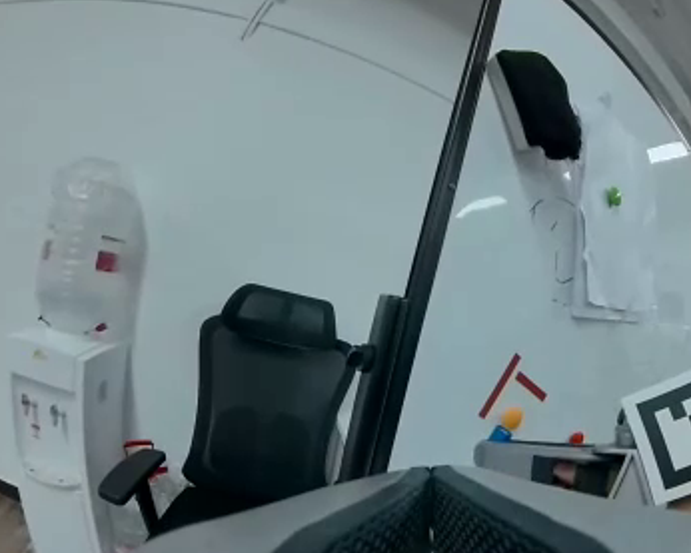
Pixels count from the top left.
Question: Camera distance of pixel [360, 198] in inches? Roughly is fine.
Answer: Relative to the camera, pixel [360, 198] sits at a depth of 47 in.

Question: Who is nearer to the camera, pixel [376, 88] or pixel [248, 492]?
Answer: Comparing how far pixel [376, 88] and pixel [248, 492] are from the camera, the nearer is pixel [248, 492].

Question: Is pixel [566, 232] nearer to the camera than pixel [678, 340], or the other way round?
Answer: Looking at pixel [678, 340] and pixel [566, 232], the camera sits closer to pixel [566, 232].

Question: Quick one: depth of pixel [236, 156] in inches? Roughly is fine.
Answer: The distance from the camera to pixel [236, 156] is 44 in.

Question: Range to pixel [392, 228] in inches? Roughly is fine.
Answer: Measured from the camera, pixel [392, 228] is 48 in away.

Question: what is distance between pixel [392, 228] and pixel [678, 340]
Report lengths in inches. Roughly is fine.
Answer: Between pixel [392, 228] and pixel [678, 340], the distance is 40 in.

